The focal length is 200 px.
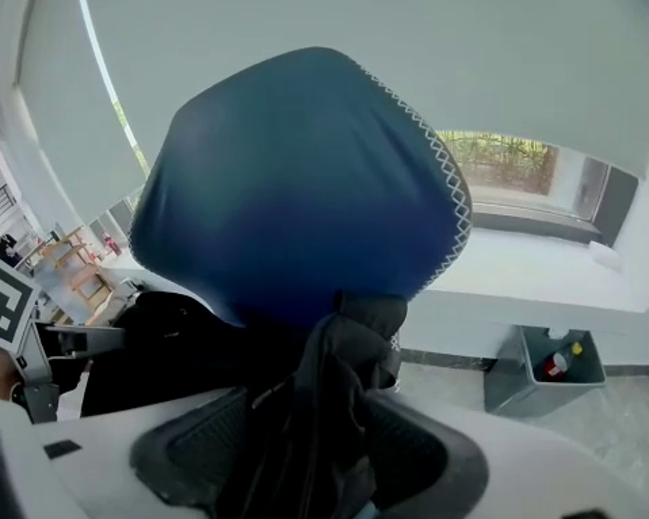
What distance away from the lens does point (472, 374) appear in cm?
51.3

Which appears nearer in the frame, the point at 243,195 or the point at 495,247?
the point at 243,195

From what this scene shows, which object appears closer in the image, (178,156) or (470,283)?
(178,156)

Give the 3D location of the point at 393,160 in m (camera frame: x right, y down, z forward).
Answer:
(0.058, -0.083, 0.164)

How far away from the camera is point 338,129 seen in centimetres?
17.5

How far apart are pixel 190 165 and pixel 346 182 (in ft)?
0.700

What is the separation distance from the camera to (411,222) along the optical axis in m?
0.176

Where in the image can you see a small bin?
[546,365]

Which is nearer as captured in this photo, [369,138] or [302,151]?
[369,138]

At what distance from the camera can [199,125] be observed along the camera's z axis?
0.706 feet

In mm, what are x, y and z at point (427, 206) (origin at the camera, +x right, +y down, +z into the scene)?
(84, -44, 160)

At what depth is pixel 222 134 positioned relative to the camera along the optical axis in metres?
0.211

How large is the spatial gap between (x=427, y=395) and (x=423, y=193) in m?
0.624

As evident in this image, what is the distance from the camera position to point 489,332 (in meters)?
0.423

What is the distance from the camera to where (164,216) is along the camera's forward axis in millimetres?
263

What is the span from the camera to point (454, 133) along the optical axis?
38.4 centimetres

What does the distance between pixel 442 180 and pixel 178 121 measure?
1.095ft

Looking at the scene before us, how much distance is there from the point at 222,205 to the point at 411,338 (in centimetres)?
54.8
